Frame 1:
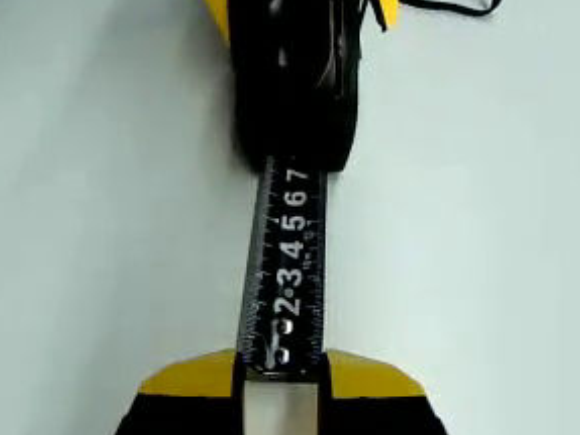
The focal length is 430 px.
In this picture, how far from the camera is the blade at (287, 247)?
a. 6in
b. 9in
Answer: a
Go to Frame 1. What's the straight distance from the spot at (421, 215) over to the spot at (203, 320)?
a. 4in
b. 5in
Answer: a
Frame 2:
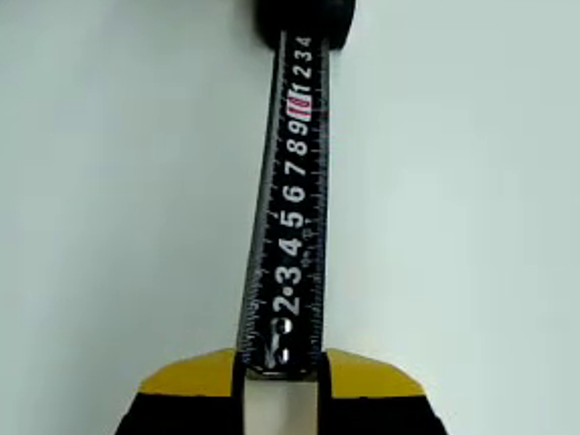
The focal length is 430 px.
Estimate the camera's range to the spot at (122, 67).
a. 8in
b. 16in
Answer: a
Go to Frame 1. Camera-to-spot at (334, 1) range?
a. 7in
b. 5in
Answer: b
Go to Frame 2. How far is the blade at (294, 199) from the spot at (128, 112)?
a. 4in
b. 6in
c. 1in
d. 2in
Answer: a
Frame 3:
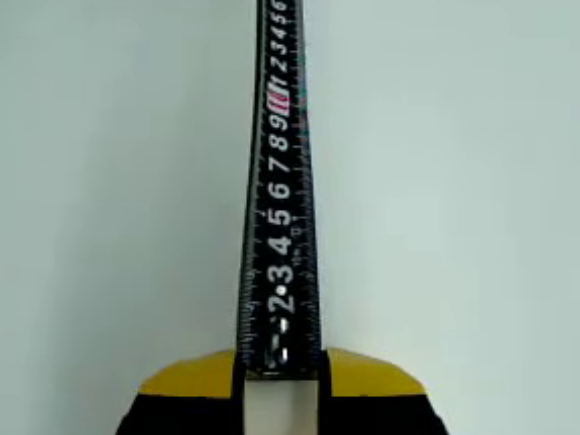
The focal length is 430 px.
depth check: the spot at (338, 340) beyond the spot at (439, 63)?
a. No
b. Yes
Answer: a
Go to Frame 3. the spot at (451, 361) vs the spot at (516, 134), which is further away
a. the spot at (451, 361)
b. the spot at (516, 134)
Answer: b
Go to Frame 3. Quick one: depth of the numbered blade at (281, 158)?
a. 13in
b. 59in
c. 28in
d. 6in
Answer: d
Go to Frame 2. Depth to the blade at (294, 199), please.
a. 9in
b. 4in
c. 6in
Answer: c
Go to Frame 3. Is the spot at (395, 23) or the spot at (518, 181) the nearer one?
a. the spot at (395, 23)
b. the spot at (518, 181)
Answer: b
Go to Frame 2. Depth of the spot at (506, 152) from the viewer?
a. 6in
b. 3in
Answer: a
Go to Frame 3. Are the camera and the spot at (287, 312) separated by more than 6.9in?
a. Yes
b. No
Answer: b
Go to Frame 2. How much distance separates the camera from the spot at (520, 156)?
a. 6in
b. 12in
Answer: a
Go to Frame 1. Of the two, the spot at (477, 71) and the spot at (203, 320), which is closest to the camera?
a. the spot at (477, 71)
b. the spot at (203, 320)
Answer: b
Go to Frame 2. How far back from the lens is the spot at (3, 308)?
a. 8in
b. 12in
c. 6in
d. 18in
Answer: c
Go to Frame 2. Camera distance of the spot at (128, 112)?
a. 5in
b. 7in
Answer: b
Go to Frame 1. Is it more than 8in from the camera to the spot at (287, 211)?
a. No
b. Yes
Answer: a
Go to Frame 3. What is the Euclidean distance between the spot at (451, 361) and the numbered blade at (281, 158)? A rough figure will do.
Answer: 4in
